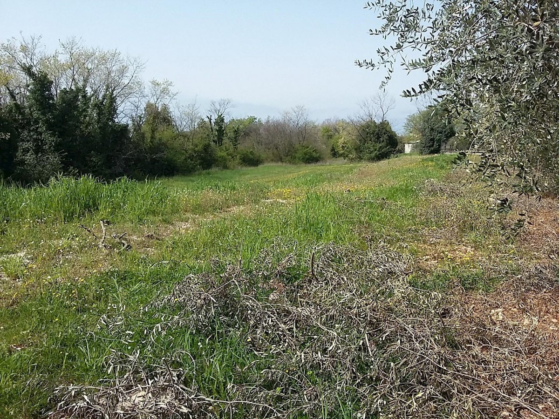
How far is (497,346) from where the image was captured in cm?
295

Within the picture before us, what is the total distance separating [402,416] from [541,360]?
1323 millimetres

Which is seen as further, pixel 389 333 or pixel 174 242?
pixel 174 242

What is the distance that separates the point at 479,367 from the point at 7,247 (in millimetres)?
6348

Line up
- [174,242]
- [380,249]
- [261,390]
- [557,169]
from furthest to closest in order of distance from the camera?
[174,242], [380,249], [557,169], [261,390]

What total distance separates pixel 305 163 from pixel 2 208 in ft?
131

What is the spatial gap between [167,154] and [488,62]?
1154 inches

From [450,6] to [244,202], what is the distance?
7.97 meters

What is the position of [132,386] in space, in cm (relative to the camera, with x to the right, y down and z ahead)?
(-94, 113, 250)

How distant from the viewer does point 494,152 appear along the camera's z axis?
9.93 ft

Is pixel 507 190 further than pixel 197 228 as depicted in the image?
No

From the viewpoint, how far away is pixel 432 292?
361 cm

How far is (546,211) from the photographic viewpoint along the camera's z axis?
7.27 m

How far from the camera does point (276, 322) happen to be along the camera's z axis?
309cm

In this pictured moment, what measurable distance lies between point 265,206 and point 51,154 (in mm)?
15282

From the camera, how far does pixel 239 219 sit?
25.2 ft

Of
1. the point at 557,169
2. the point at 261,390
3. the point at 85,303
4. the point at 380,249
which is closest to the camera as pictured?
the point at 261,390

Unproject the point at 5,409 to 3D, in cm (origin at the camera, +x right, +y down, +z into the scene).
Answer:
(-177, 129, 253)

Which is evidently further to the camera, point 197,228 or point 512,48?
point 197,228

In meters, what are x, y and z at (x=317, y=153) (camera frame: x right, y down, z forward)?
(4.57, -6.76, 47.28)

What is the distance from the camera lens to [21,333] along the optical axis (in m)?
3.44

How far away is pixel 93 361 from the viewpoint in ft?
9.70

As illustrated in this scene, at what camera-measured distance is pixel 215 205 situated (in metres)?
9.83
